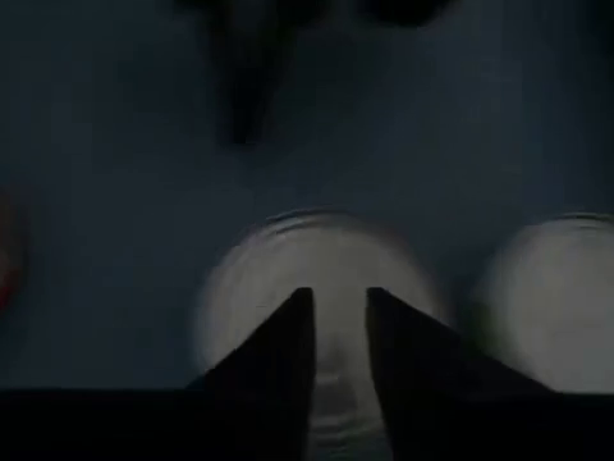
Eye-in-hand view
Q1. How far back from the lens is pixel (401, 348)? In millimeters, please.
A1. Approximately 78 mm.

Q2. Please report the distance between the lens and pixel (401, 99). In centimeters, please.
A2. Approximately 23 cm.

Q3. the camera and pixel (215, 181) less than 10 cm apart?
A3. No.

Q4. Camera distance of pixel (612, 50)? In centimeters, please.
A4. Approximately 25 cm.

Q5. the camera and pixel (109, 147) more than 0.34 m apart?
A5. No.

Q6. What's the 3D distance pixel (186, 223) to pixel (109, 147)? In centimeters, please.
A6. Approximately 6 cm.

